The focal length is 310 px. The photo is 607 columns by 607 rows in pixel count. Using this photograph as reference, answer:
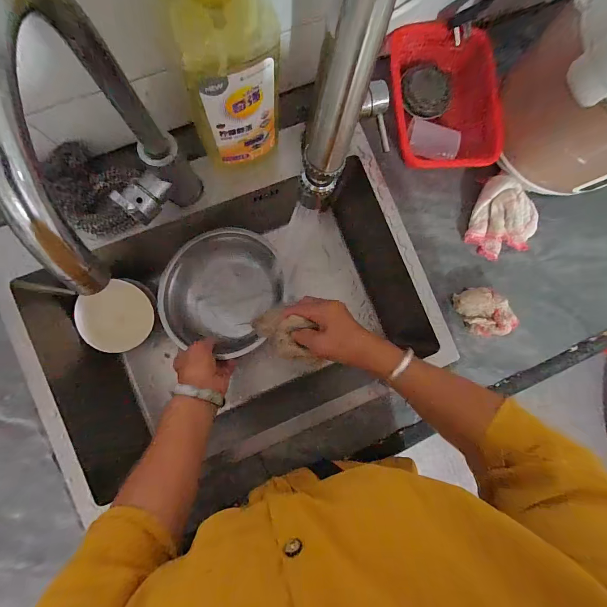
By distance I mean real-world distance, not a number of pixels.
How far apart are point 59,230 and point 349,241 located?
1.826 ft

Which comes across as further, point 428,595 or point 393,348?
point 393,348

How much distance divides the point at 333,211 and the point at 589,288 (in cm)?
46.1

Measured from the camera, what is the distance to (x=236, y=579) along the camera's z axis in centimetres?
21.8

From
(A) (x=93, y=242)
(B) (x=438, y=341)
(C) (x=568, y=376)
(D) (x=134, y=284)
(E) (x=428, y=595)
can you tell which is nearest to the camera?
(E) (x=428, y=595)

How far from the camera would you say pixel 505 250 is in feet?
1.675

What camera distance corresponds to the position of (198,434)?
1.213ft

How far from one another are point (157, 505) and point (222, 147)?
1.337 feet

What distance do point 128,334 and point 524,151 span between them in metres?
0.757

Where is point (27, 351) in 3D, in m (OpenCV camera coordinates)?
(-0.376, 0.065, 0.428)

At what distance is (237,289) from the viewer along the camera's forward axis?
0.554 metres

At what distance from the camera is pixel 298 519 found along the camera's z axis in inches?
9.91

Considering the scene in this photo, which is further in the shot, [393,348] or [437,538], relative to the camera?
[393,348]

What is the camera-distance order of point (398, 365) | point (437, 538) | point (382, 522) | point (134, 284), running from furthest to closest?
point (134, 284), point (398, 365), point (382, 522), point (437, 538)

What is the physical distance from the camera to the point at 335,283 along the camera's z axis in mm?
685

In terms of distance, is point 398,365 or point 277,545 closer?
point 277,545

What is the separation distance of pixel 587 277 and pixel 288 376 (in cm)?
55.9

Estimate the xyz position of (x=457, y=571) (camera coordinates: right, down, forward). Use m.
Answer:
(0.094, 0.164, 0.193)

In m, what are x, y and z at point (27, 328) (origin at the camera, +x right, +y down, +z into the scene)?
(-0.387, 0.035, 0.441)

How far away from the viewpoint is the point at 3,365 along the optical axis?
0.427 meters

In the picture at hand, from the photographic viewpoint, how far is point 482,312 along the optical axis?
0.462 meters

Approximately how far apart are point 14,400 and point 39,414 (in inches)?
1.60

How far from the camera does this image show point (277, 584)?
209 mm
